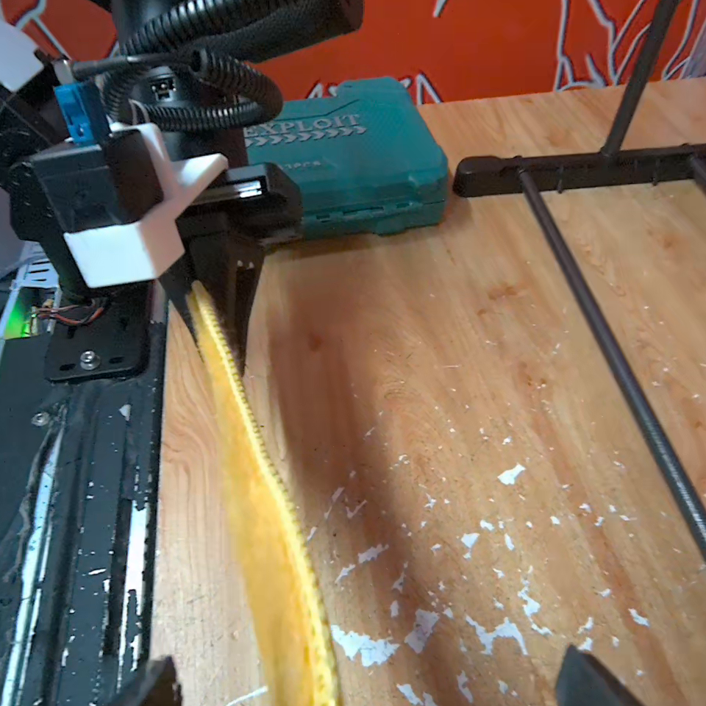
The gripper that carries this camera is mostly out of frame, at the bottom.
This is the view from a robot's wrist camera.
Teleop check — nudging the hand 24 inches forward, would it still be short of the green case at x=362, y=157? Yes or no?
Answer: no
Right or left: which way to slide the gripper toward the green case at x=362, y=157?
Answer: left
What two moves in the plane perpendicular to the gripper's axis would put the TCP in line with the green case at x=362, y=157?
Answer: left by 0.4 inches; up by 2.9 inches
